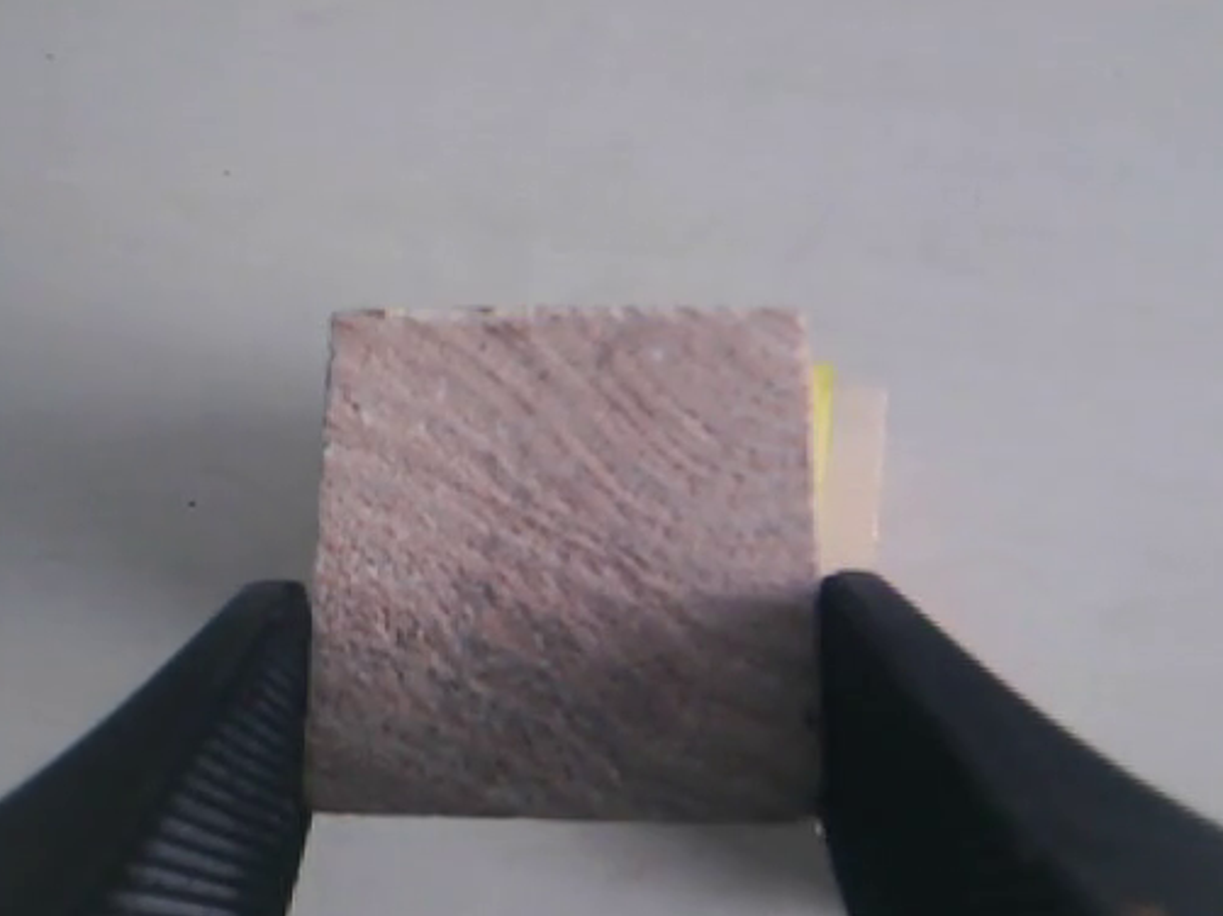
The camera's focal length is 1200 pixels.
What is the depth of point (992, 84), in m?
0.315
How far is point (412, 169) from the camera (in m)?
0.345
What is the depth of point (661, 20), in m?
0.340
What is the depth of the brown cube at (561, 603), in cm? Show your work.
True size ~ 4.5 cm
Opposite edges: (559, 816), (565, 309)
Size in pixels = sqrt((565 - 559)**2 + (816 - 309)**2) = 507 px
Depth = focal length * true size / size in pixels = 1200 * 4.5 / 507 = 10.7 cm
